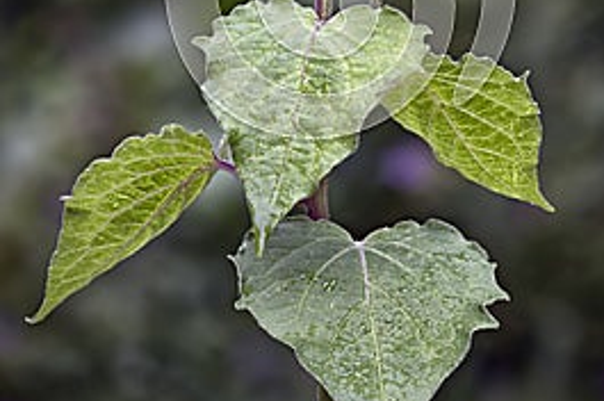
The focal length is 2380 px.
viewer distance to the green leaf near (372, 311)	56.1 centimeters
